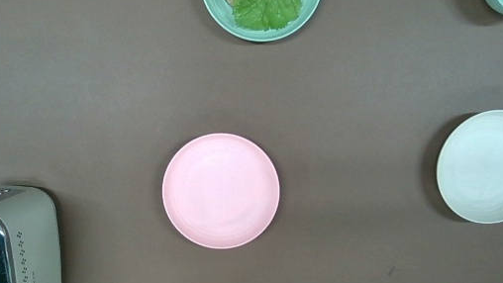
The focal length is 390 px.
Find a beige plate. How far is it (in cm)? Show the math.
Pixel: (487, 166)
Edge pixels: (483, 112), (483, 223)
Size in pixels = 223 - 112 = 111 px
Actual size ~ 19.1 cm
Distance = focal length * actual size / size in pixels = 390 * 19.1 / 111 = 67.1 cm
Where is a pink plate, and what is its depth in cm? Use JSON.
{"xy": [222, 189], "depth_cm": 67.1}
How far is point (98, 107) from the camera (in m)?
0.650
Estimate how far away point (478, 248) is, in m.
0.699
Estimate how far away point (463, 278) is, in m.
0.706
